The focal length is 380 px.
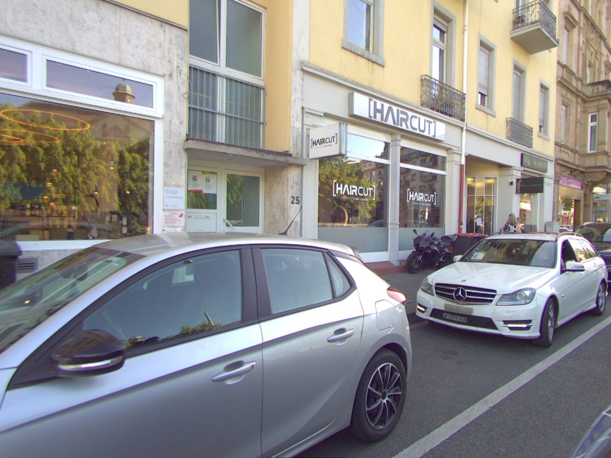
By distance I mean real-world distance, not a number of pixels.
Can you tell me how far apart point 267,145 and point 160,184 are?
2.78 metres

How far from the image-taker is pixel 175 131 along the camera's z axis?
20.1ft

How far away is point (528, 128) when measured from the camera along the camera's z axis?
15.4 meters

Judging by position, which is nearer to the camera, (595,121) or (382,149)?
(382,149)

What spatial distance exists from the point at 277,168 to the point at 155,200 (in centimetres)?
277

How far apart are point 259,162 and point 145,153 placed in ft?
7.19

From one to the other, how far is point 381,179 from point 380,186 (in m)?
0.24

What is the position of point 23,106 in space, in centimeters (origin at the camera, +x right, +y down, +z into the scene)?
(-423, -177, 570)

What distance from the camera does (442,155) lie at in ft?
38.8

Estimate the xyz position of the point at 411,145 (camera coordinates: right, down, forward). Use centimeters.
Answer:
(297, -228, 1064)

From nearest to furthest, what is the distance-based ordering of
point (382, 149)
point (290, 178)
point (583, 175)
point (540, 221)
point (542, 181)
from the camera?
point (290, 178)
point (382, 149)
point (542, 181)
point (540, 221)
point (583, 175)

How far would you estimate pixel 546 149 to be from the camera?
55.8 feet

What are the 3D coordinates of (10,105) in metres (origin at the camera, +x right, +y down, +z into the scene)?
(-4.40, -1.77, 5.69)

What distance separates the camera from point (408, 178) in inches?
595

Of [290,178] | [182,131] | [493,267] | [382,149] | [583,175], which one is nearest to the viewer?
[493,267]

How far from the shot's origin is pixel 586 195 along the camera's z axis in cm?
2100

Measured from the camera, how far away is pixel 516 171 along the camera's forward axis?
1500 cm

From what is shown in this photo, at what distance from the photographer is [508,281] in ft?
15.9

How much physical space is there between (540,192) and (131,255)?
19693 mm

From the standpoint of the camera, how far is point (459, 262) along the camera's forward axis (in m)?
6.08

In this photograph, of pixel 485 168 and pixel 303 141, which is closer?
pixel 303 141

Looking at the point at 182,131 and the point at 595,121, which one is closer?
the point at 182,131

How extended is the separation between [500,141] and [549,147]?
5257 mm
